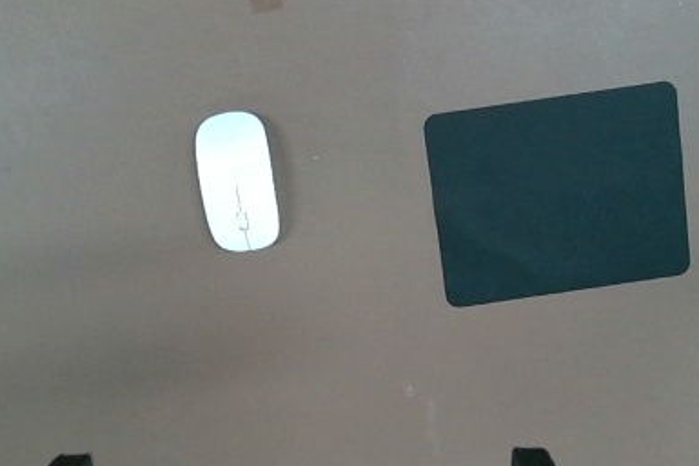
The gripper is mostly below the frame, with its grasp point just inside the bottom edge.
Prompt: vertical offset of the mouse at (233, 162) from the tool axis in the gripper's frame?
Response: The gripper's vertical error to the mouse at (233, 162), expressed in its own frame, is 5.6 cm up.

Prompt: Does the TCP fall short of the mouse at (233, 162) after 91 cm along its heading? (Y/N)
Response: N

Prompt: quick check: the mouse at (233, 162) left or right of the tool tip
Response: To center on the mouse at (233, 162), the arm must translate left.

